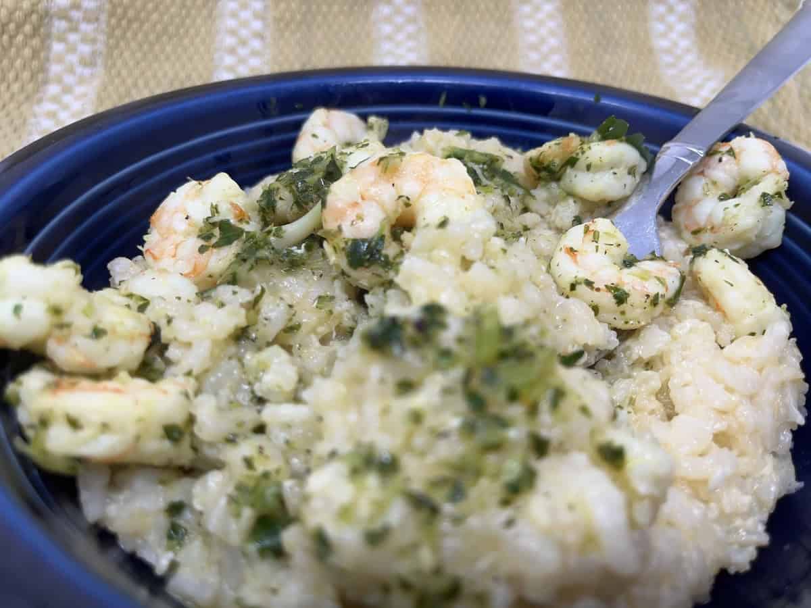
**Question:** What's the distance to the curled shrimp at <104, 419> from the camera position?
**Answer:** 23.7 centimetres.

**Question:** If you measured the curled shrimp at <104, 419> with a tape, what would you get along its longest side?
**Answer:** 4.0 centimetres.

